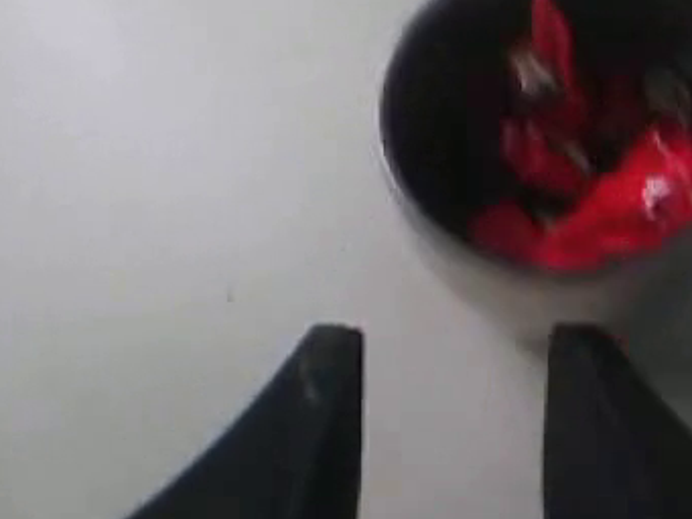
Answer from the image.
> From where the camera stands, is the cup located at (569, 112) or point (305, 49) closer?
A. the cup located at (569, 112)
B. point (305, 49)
A
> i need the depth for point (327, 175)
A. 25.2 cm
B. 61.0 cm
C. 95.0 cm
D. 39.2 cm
A
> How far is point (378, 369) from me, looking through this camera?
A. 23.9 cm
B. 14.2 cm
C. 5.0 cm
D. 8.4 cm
A
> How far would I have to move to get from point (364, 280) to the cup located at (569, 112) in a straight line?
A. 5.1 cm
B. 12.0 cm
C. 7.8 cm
C
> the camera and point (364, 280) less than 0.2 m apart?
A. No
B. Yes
A
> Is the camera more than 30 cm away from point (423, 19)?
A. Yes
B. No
B
